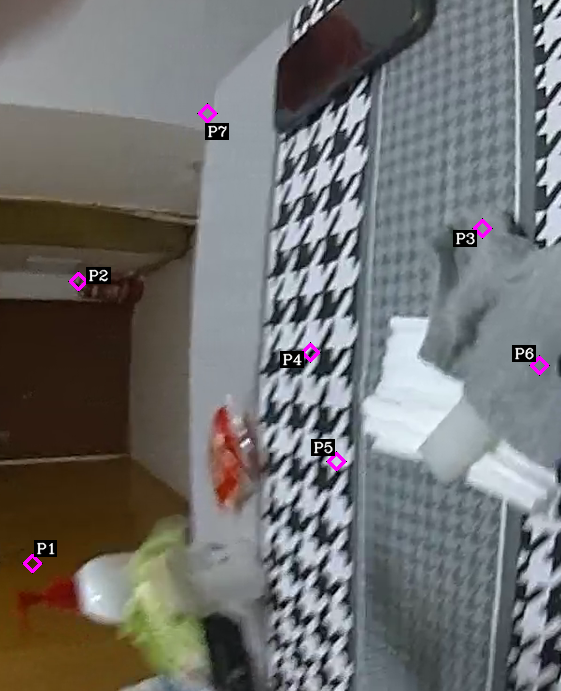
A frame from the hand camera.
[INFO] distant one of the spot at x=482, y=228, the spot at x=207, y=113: The spot at x=207, y=113.
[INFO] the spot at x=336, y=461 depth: 344 millimetres.
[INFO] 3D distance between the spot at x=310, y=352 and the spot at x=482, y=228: 159 millimetres.
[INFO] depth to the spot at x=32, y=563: 1822 millimetres.
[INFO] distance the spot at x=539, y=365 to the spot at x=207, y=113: 1330 millimetres.
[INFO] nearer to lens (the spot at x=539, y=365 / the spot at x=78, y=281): The spot at x=539, y=365.
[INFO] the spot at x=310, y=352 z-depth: 374 millimetres.
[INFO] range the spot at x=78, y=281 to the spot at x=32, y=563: 2219 millimetres.
